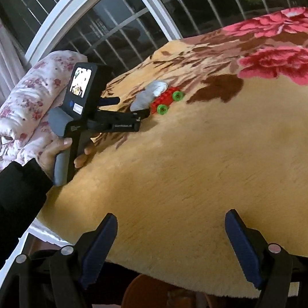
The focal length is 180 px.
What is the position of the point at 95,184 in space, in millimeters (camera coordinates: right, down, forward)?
(-83, 42, 237)

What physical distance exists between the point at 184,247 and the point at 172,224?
23 millimetres

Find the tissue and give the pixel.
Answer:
[148, 94]

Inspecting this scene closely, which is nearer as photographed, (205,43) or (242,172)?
(242,172)

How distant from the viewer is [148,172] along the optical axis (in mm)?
194

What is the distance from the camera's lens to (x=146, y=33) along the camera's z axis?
0.713 m

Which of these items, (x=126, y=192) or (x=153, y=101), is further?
(x=153, y=101)

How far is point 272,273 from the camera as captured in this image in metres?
0.047

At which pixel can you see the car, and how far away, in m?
(167, 100), 0.325 m

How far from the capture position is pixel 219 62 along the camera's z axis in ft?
1.124

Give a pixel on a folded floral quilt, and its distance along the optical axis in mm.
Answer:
[26,108], 505 mm

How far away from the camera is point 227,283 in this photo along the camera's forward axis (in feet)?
0.305

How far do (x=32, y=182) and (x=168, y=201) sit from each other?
257 millimetres

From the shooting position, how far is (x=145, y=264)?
14.1 centimetres

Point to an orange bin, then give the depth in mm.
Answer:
(141, 301), 354 mm

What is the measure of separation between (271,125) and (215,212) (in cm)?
11.8

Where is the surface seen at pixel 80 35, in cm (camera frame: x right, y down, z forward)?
(-43.3, -68.4, 78.1)

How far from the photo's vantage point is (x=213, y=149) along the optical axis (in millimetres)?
177

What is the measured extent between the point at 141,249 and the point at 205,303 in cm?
41.0

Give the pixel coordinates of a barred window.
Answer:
(141, 14)

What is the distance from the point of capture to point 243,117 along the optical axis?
20.2 cm

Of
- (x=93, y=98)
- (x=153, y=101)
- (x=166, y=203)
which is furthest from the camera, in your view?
(x=153, y=101)
